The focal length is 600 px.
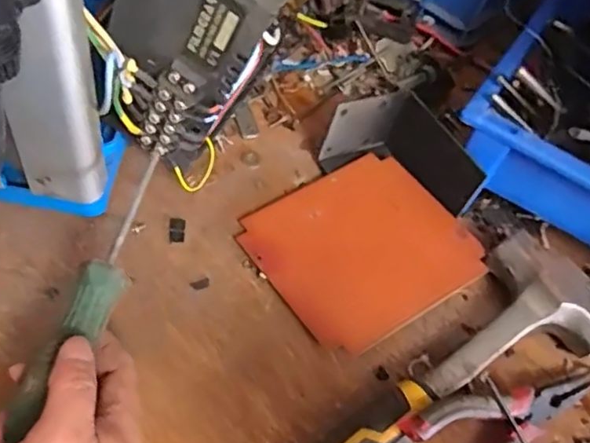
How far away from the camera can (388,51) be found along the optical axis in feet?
1.857

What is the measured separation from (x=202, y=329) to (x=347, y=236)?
0.416ft

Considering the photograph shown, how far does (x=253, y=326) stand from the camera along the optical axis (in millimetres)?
387

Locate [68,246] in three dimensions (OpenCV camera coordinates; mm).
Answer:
(-153, 16, 391)

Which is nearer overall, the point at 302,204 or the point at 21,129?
the point at 21,129

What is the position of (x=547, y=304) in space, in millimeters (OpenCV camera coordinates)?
(163, 55, 407)

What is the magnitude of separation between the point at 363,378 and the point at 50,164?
0.234m

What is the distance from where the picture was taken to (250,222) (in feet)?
1.412

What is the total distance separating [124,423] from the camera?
0.266 meters

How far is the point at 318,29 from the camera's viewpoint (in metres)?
0.556

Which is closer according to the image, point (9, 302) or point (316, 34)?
point (9, 302)

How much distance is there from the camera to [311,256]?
42.2 centimetres

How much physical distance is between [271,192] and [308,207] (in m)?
0.031

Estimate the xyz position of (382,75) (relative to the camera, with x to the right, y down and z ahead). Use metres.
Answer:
(0.075, -0.127, 0.550)

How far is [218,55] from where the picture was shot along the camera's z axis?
344mm

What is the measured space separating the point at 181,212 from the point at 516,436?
0.259 metres

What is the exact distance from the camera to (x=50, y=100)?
1.050ft

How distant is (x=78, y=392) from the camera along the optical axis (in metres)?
0.255

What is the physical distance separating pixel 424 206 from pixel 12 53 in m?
0.305

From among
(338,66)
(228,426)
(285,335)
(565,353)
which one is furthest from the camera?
(338,66)

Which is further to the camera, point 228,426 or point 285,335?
point 285,335

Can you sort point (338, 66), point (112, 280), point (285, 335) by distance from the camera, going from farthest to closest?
1. point (338, 66)
2. point (285, 335)
3. point (112, 280)

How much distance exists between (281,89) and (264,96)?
0.020 meters
